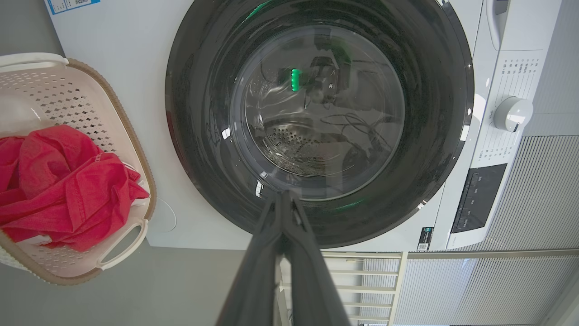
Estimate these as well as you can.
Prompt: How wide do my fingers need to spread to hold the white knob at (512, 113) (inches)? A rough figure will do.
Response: 2 in

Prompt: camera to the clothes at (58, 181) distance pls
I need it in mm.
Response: 276 mm

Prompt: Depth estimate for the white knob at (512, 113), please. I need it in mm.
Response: 312 mm

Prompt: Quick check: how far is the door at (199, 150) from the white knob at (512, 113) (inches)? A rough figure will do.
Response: 19 in

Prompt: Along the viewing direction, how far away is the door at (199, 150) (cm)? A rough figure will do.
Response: 37 cm

